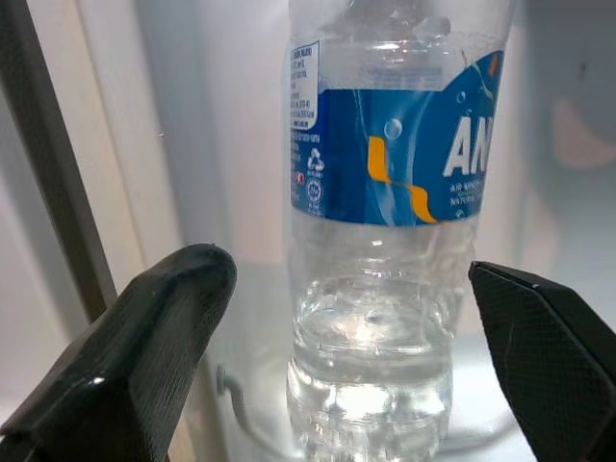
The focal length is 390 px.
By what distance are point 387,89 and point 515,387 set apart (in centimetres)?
7.4

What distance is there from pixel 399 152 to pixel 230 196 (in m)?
0.066

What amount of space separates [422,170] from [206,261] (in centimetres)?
6.1

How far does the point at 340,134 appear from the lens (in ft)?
0.348

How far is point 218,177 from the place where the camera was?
139 mm

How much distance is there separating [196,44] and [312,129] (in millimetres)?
48

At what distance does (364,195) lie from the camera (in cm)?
11.0

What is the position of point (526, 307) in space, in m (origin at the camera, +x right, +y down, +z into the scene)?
(0.042, 0.015, 0.077)

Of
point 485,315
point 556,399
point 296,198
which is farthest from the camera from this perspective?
point 296,198

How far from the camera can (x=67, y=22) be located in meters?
0.117

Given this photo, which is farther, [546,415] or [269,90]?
[269,90]

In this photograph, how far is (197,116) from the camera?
0.428ft

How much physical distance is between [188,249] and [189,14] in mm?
75

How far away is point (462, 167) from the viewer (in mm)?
111

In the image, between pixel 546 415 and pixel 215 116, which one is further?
pixel 215 116

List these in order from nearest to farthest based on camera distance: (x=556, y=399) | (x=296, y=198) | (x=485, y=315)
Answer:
(x=556, y=399), (x=485, y=315), (x=296, y=198)

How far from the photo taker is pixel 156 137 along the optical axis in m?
0.128

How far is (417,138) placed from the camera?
0.102 metres

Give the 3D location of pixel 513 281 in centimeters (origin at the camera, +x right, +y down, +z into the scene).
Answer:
(4.2, 1.0, 8.2)

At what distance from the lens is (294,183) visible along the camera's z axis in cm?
13.0

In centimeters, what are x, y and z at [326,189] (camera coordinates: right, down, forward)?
(0.4, -1.3, 11.5)

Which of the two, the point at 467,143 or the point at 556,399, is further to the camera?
the point at 467,143

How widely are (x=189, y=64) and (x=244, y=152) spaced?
33 millimetres
